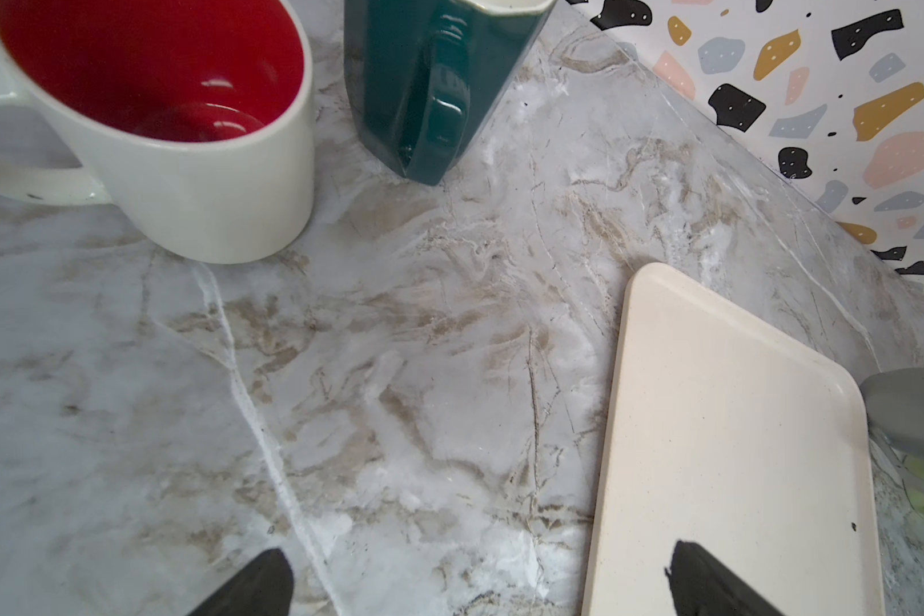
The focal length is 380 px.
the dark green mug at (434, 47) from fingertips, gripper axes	left: 18 mm / up: 117 mm / forward: 109 mm
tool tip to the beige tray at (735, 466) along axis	152 mm
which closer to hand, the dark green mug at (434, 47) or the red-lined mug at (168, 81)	the dark green mug
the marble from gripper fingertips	122 mm
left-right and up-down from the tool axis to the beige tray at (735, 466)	right: 185 mm / down: 111 mm
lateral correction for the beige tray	right
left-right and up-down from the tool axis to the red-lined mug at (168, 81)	left: 136 mm / up: 110 mm
